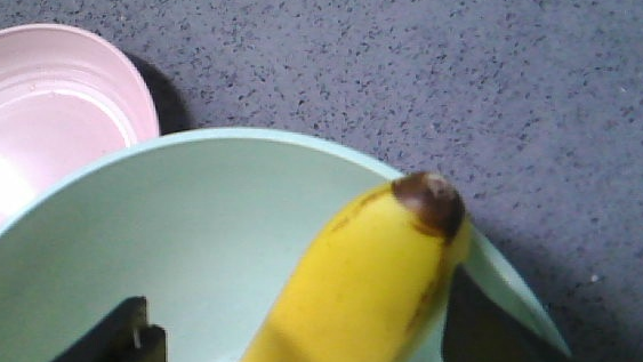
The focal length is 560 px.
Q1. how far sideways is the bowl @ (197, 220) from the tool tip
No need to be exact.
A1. 0.04 m left

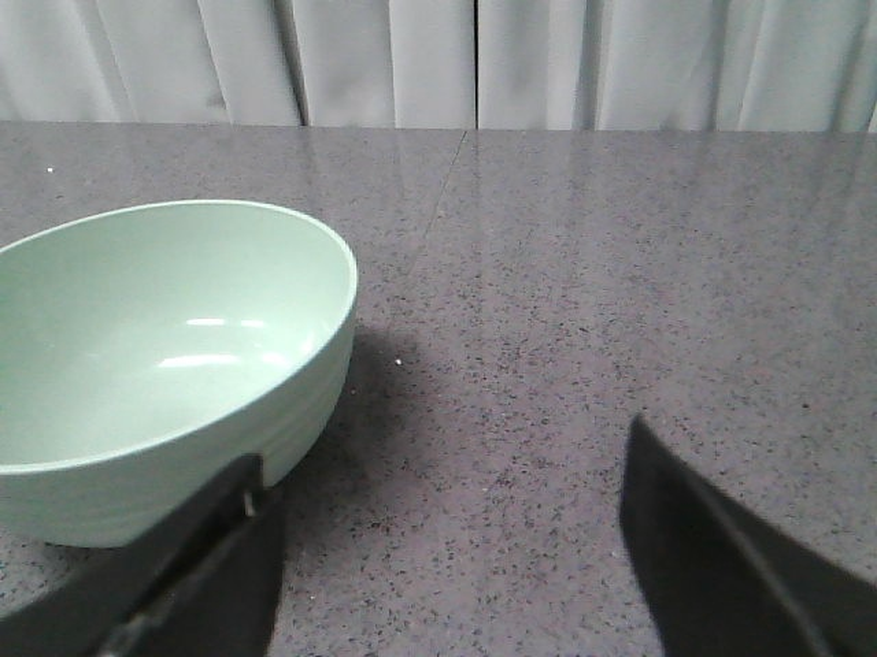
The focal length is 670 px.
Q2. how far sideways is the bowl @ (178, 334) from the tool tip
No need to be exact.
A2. 0.15 m left

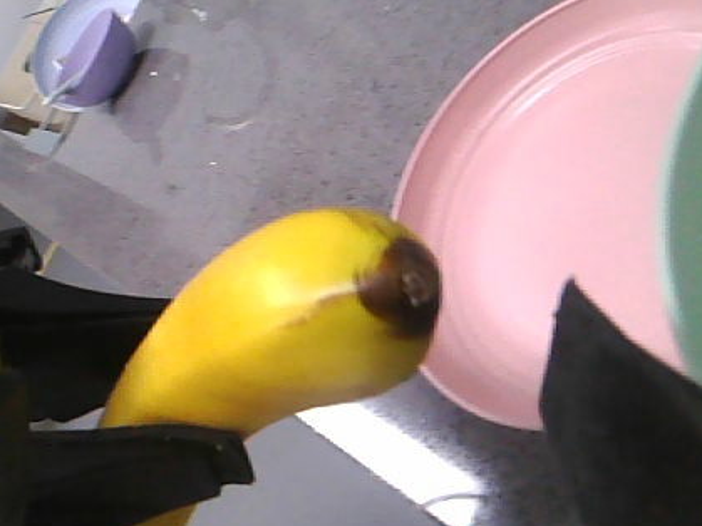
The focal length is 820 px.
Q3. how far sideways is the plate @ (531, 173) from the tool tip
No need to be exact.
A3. 0.12 m right

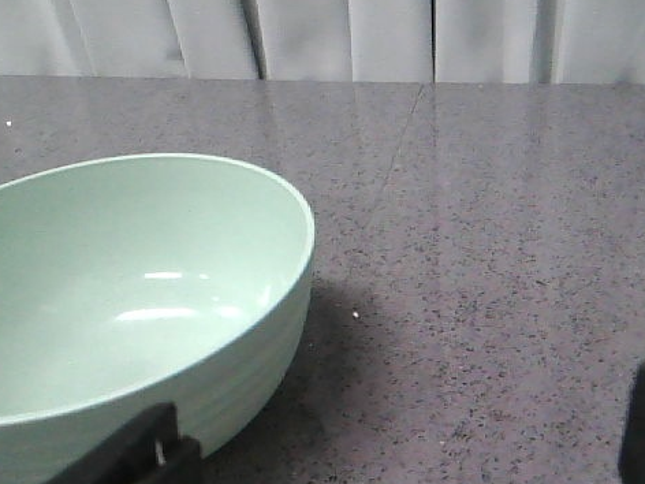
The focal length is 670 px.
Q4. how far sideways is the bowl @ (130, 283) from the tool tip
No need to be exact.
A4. 0.16 m left

